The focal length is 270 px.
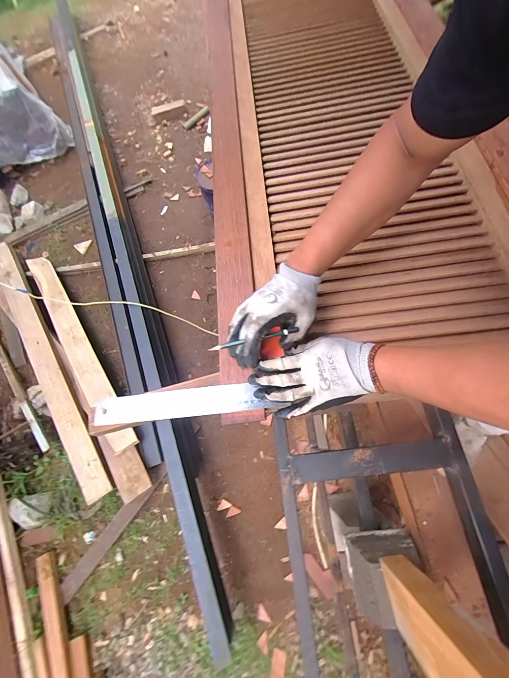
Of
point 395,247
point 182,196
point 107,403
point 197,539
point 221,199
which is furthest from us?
point 182,196

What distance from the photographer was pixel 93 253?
2231mm

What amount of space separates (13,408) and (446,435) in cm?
223.2

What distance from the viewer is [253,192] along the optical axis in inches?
22.42

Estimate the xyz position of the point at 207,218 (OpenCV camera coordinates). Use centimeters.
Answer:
(-39.0, -100.9, 229.1)

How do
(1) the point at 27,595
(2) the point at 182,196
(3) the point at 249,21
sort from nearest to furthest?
(3) the point at 249,21, (1) the point at 27,595, (2) the point at 182,196

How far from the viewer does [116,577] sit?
146.7cm

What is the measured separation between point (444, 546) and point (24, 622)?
1949mm

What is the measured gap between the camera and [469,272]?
46.5 centimetres

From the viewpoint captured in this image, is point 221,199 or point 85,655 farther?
point 85,655

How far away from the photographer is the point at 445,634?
1.400 feet

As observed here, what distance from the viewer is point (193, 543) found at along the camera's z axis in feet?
4.09

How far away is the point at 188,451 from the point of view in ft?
5.25

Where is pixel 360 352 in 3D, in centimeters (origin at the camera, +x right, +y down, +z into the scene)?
(14.2, 1.8, 36.7)

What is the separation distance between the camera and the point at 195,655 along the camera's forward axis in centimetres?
131.4

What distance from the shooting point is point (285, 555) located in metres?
1.46

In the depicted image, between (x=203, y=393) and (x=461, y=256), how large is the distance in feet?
1.64

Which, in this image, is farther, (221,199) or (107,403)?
(221,199)

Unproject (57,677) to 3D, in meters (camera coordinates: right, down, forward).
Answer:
(-0.926, 1.595, 1.287)

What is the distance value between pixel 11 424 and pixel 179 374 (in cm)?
105.0

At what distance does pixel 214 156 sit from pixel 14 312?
7.033ft

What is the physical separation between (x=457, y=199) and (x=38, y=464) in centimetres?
226.3
